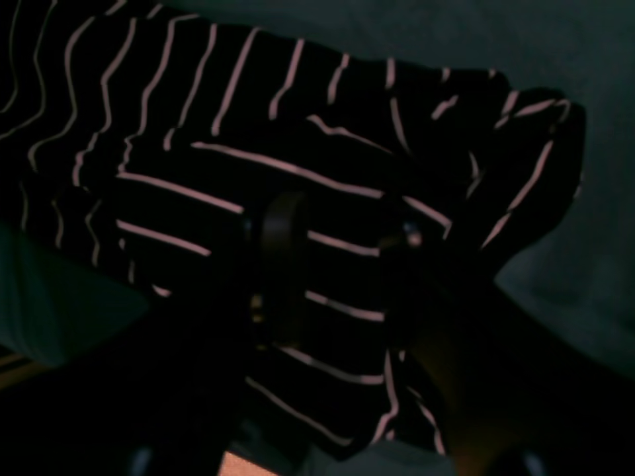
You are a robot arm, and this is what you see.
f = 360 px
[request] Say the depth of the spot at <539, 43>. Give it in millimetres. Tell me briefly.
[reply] The depth of the spot at <539, 43> is 223 millimetres.
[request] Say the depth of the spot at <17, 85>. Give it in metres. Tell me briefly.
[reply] Relative to the camera, the spot at <17, 85> sits at a depth of 0.274 metres.
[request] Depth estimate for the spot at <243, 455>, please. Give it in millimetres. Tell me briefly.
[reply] Along the camera's viewing axis, the spot at <243, 455> is 244 millimetres out.
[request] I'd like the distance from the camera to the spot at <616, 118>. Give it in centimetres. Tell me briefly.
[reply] The range from the camera to the spot at <616, 118> is 21.4 centimetres.
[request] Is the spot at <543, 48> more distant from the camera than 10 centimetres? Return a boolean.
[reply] True
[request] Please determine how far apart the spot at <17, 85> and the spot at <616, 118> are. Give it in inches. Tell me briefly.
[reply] Taking depth into account, the spot at <17, 85> and the spot at <616, 118> are 16.1 inches apart.
